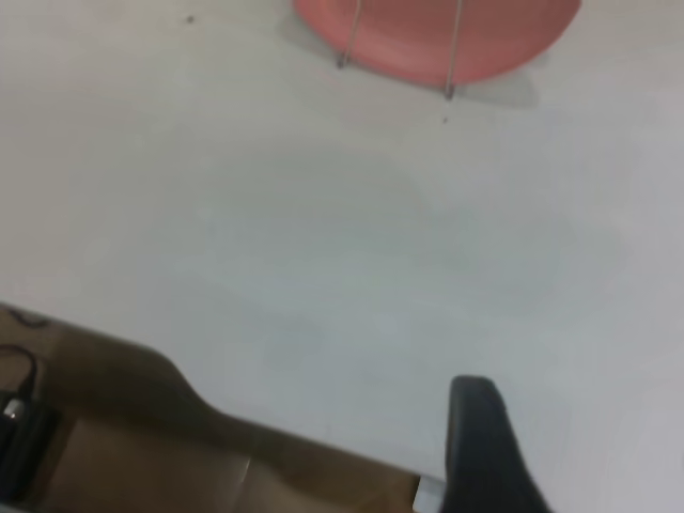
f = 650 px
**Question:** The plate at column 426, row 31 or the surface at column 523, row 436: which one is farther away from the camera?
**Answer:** plate at column 426, row 31

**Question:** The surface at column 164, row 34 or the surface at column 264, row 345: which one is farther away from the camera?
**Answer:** surface at column 164, row 34

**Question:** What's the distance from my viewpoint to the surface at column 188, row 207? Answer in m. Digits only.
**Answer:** 0.45

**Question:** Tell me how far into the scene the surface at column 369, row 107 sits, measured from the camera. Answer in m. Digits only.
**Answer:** 0.48

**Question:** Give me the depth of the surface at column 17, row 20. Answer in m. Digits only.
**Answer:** 0.49

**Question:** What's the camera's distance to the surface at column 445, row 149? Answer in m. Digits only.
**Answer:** 0.47

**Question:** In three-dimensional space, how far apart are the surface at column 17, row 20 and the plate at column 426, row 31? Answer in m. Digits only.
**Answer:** 0.31

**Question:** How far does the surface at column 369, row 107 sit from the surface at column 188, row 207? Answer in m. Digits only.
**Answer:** 0.15

